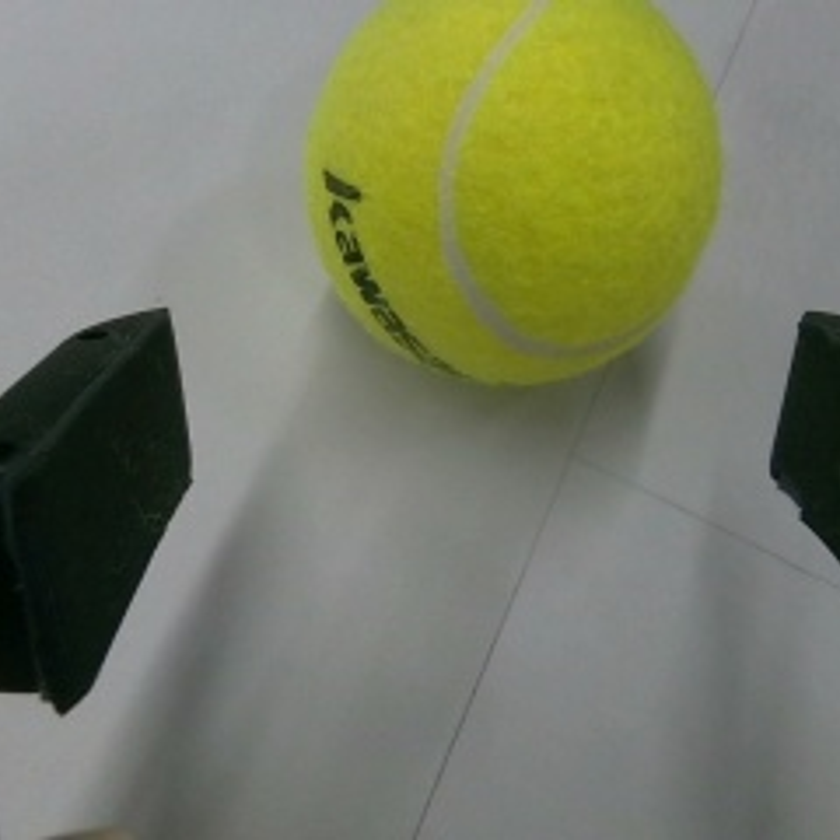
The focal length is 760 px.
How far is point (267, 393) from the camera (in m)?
0.140
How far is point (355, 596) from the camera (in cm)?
12.7
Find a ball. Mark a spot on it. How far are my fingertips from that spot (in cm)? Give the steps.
Where the fingertips would meet: pixel (467, 387), depth ~ 10.8 cm
Ball: pixel (512, 148), depth ~ 9.6 cm
Ahead = object depth - fingertip depth = 9.6 - 10.8 = -1.2 cm
Right of the fingertips ~ 0.5 cm
Down from the fingertips ~ -3.0 cm
Straight-line distance = sqrt(ahead**2 + right**2 + down**2) = sqrt((-1.2)**2 + 0.5**2 + (-3.0)**2) = 3.3 cm
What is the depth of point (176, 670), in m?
0.117
